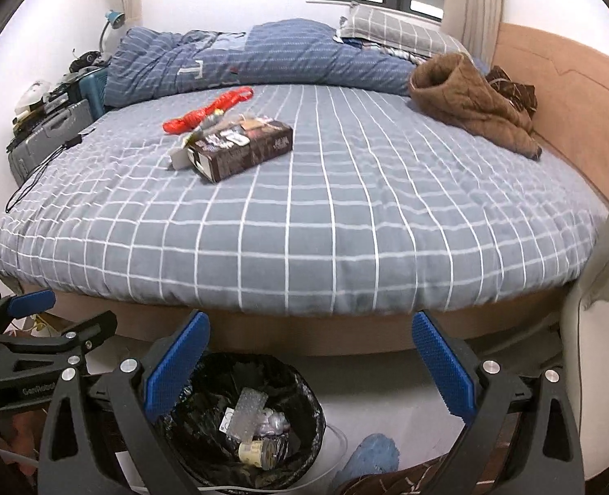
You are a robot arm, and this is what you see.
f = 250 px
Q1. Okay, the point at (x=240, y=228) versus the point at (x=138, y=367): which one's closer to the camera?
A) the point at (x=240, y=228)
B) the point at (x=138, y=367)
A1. B

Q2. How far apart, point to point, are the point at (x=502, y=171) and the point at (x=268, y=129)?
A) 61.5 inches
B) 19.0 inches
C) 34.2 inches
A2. B

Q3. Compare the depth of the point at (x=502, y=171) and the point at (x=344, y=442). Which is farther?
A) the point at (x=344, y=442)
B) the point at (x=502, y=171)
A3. A

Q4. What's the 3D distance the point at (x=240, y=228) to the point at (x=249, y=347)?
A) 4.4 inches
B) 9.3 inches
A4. B

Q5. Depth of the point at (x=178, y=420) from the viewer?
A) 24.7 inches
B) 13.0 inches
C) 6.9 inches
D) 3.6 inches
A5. B

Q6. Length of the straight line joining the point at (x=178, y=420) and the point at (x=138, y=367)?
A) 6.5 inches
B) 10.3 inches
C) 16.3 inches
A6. C

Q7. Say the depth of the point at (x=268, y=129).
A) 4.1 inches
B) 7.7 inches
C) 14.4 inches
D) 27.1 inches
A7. C

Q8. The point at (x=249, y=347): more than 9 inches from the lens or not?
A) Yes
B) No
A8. A

